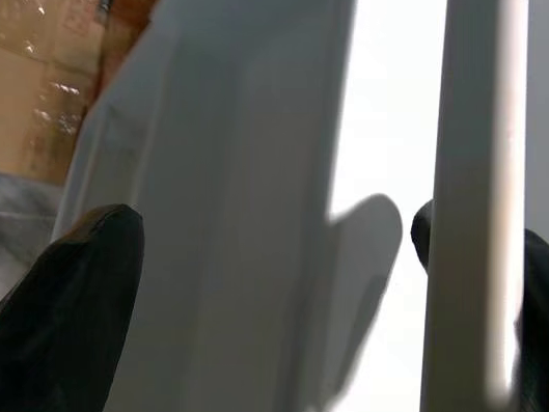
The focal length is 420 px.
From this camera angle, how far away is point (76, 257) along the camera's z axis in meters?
0.068

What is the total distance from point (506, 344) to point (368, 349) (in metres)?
0.048

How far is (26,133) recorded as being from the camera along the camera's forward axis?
2.373ft

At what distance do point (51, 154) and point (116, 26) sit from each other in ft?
0.951

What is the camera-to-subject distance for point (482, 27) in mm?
71

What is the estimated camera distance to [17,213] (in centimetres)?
71.4

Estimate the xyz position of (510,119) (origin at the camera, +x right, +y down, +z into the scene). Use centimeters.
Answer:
(3.7, -1.4, 6.7)

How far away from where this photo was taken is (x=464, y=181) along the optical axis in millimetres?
69

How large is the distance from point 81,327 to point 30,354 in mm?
10

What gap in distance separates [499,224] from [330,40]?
8.3cm

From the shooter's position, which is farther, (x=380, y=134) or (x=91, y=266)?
(x=380, y=134)

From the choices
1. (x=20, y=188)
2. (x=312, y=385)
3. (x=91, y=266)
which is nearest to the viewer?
(x=91, y=266)

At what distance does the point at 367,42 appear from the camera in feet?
0.409

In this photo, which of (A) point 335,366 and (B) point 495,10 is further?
(A) point 335,366

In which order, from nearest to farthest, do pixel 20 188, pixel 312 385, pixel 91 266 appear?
pixel 91 266
pixel 312 385
pixel 20 188

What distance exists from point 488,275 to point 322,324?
52 mm

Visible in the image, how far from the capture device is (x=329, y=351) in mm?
109

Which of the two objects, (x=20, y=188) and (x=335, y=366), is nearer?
(x=335, y=366)

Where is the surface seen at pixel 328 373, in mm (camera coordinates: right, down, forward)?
(14, 42, 108)

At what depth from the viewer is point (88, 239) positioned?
72mm

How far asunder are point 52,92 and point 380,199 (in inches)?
31.61

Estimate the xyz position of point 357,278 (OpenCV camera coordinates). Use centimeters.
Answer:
(2.2, 1.9, 11.2)

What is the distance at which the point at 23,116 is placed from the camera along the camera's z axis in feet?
2.370
